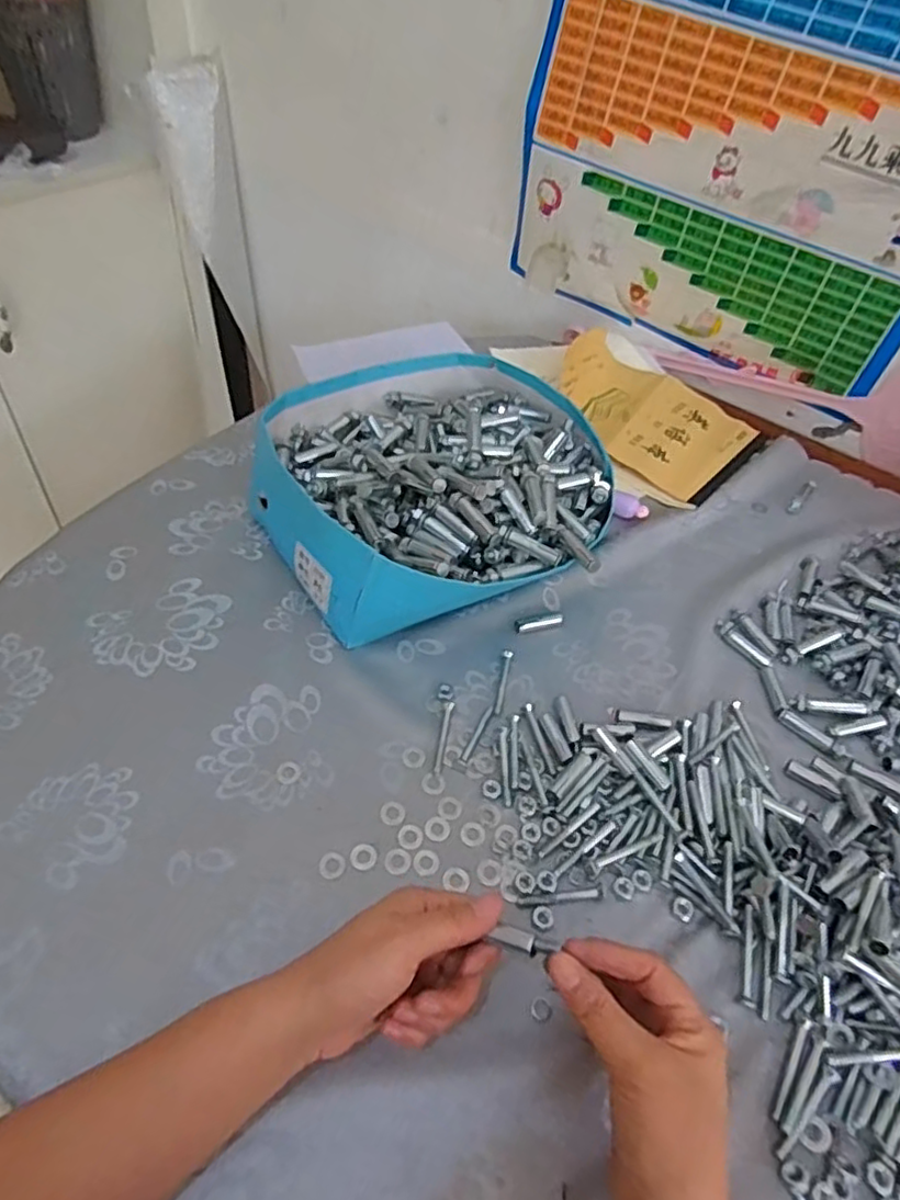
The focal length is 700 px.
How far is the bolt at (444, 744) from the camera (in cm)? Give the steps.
Edge pixels: (449, 701), (435, 776)
True size ≈ 5.4 cm
Apparent size = sqrt((449 - 435)^2 + (776 - 701)^2) = 76 px
Distance = focal length * true size / apparent size = 700 * 5.4 / 76 = 49.7 cm
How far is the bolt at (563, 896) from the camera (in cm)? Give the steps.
Edge pixels: (514, 901), (603, 894)
True size ≈ 5.5 cm
Apparent size = sqrt((603 - 514)^2 + (901 - 894)^2) = 89 px
Distance = focal length * true size / apparent size = 700 * 5.5 / 89 = 43.3 cm
